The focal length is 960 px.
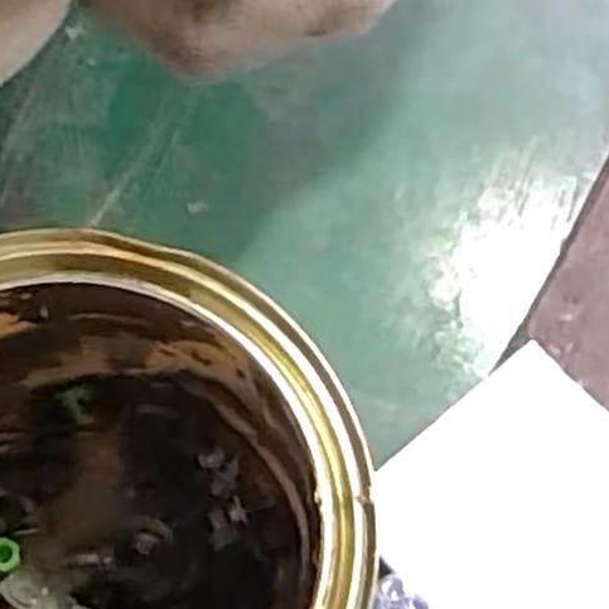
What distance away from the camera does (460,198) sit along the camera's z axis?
0.456m

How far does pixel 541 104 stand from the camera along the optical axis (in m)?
0.476

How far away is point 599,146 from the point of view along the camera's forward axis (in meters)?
0.468

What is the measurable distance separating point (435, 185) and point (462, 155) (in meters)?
0.021

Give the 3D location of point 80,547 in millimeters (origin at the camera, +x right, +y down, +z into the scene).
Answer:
(-90, 97, 366)

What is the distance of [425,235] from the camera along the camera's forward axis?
0.447 meters

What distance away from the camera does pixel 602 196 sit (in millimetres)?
458

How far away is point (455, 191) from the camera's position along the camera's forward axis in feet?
1.498

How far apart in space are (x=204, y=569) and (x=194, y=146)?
193 millimetres

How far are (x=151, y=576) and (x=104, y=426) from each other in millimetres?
63

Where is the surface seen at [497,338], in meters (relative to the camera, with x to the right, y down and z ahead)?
(0.083, 0.017, 0.430)

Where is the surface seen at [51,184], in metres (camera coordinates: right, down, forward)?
(-0.113, -0.052, 0.427)

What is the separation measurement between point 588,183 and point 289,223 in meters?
0.138

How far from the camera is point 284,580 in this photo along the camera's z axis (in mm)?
374

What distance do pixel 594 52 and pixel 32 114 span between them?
0.870 ft

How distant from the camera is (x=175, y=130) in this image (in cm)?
44.6

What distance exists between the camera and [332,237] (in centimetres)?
44.5
